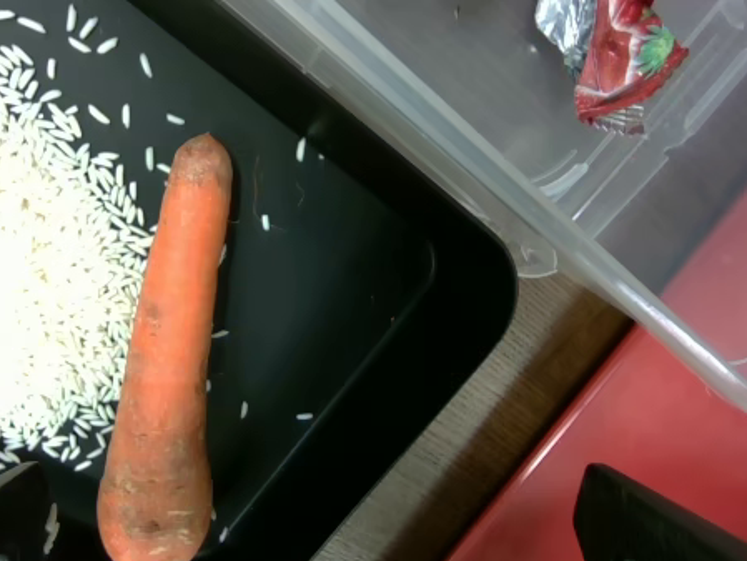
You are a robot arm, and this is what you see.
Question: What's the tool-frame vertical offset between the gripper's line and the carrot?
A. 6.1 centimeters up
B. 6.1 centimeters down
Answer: B. 6.1 centimeters down

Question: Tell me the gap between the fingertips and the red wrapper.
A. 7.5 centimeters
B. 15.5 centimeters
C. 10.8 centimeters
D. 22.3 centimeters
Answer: B. 15.5 centimeters

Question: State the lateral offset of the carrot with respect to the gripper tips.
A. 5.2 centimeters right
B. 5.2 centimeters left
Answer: B. 5.2 centimeters left

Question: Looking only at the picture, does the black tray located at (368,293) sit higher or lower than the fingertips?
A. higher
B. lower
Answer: A. higher

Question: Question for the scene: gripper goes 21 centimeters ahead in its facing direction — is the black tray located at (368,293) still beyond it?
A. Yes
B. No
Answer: B. No

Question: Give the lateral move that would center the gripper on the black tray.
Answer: 1.8 centimeters right.

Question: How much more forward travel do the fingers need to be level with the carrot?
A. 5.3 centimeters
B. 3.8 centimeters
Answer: A. 5.3 centimeters

